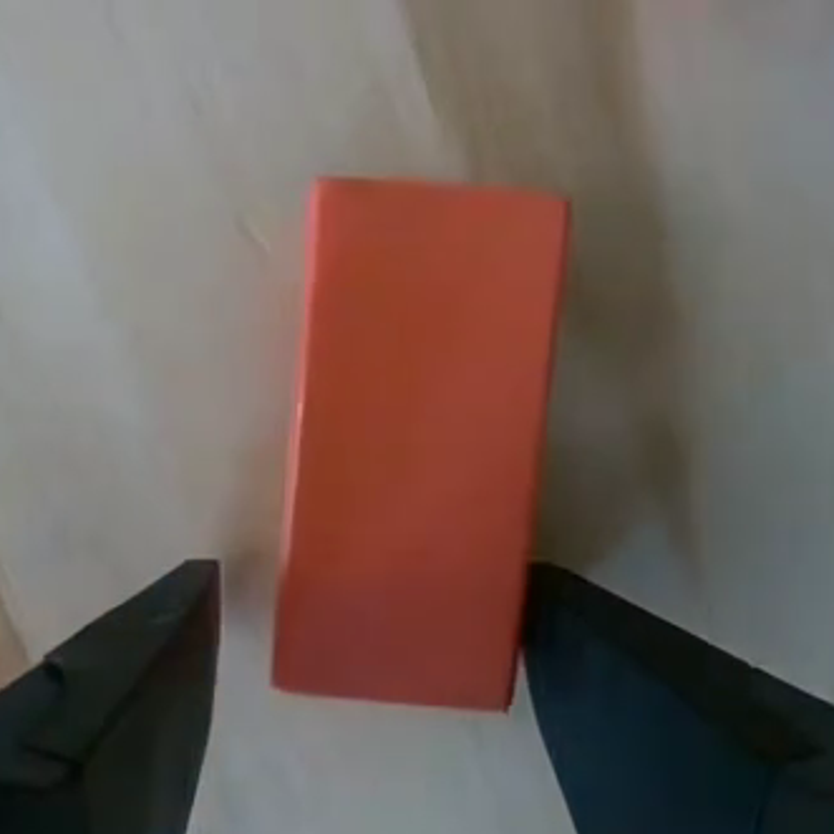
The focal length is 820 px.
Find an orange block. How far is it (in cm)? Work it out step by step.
Position in the image: (437, 255)
Edge pixels: (396, 701), (443, 184)
Apparent size = √((443 - 396)² + (701 - 184)²) = 519 px
True size ≈ 5.9 cm
Distance from the camera = focal length · true size / apparent size = 820 · 5.9 / 519 = 9.3 cm
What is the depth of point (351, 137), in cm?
10.5
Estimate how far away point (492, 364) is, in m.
0.09
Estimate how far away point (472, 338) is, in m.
0.09
